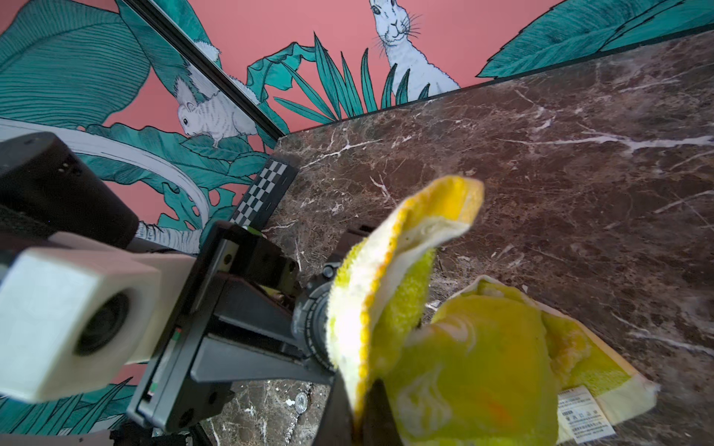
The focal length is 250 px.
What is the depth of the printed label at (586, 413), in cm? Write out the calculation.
Real size ≈ 3.0 cm
Opposite edges: (567, 426), (598, 406)
Size in the image = sqrt((598 - 567)^2 + (426 - 406)^2) = 37 px
Distance from the camera = focal length * real size / size in the image = 250 * 3.0 / 37 = 20.3 cm
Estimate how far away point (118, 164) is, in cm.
58.7
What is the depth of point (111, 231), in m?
0.141
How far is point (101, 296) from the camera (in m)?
0.061
